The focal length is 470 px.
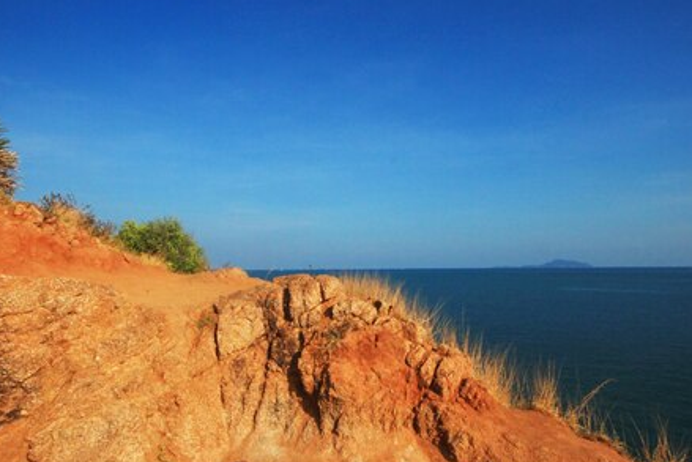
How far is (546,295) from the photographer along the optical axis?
81.3m

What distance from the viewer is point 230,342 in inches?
346

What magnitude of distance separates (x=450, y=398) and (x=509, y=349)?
26577 millimetres

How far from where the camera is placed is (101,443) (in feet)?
22.4

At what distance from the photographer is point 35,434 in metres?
6.52

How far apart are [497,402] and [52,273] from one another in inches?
351

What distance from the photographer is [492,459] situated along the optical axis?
773 cm

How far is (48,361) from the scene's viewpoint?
7.11 metres

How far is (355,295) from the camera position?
9713 mm

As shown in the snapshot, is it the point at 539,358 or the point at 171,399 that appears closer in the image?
the point at 171,399

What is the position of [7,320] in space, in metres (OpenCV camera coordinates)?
(-5.25, 1.38, 7.13)

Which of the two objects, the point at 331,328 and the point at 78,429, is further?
the point at 331,328

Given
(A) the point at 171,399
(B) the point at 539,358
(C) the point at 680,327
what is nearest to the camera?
(A) the point at 171,399

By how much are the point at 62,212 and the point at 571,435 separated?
1311 cm

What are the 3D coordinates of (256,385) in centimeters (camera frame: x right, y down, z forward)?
(-165, 279, 859)

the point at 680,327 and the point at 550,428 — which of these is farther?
the point at 680,327

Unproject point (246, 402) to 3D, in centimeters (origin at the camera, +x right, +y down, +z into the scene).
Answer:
(-179, 306, 847)

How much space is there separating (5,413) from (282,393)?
4142mm

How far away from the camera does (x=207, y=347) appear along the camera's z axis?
28.5 ft

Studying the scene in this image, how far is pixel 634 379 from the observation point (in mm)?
27020

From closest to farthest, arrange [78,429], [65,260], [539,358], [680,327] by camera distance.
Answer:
[78,429] → [65,260] → [539,358] → [680,327]

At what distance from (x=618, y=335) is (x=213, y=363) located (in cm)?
4130

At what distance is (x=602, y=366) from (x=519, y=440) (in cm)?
2567
